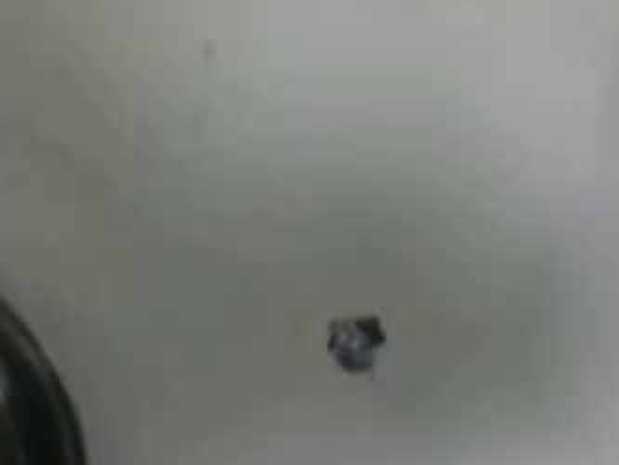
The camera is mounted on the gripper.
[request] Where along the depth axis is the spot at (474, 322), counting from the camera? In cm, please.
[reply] About 22.4 centimeters.
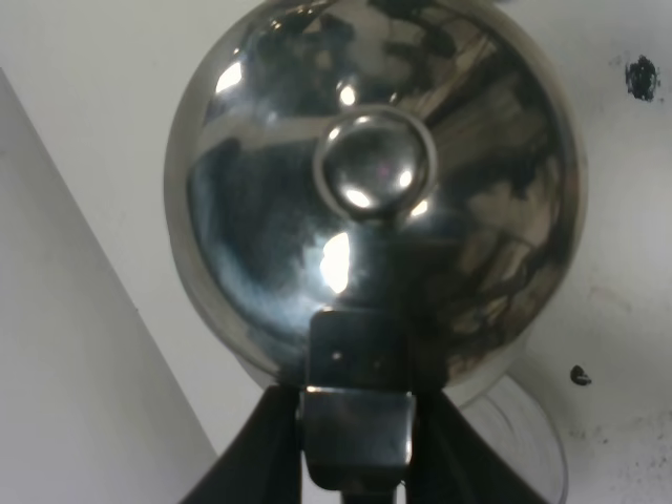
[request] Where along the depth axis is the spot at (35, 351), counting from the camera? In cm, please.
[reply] About 43.4 centimeters.
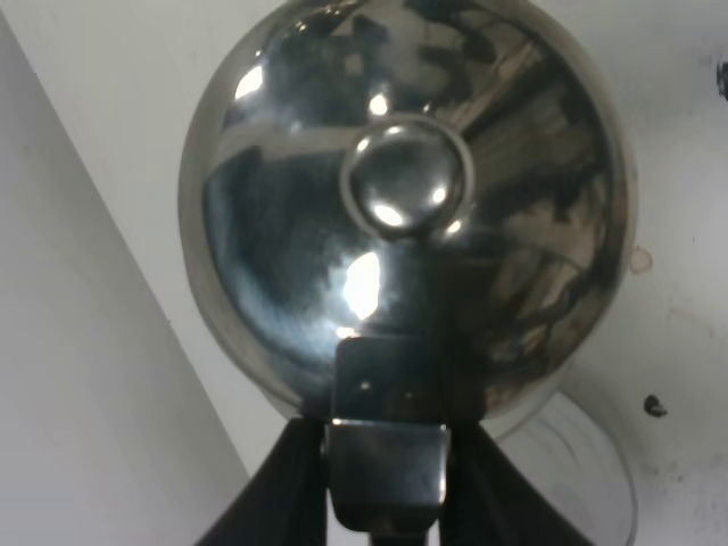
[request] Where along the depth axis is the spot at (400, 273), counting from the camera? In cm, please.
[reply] About 9.8 centimeters.
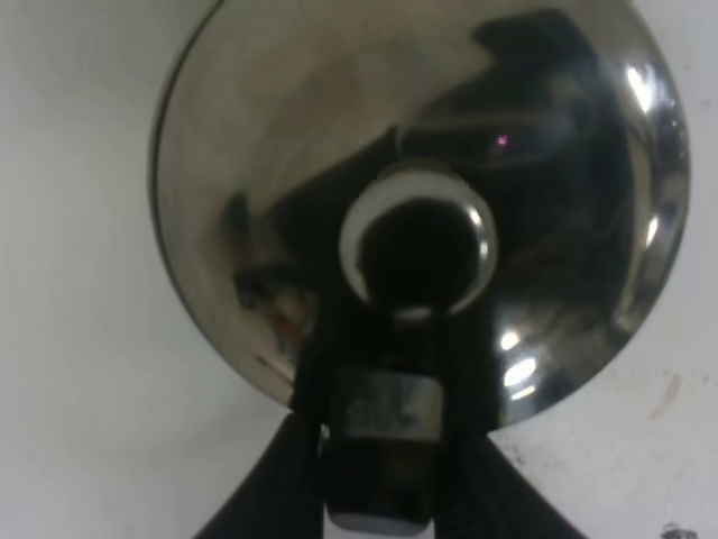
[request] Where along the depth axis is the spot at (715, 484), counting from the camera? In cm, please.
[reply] About 20.1 centimeters.
